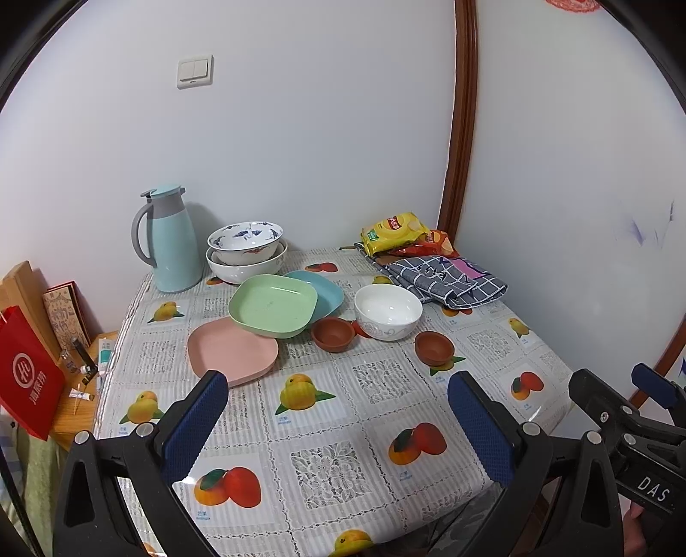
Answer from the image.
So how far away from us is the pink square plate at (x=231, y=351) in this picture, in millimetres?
402 millimetres
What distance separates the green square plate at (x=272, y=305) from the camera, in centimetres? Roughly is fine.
46 centimetres
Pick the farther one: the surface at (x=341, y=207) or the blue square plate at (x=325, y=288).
the surface at (x=341, y=207)
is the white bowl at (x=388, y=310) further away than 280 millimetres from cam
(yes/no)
yes
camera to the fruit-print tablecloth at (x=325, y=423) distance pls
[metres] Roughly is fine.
0.32 metres
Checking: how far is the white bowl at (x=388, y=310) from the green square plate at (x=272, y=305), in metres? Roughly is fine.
0.22 metres
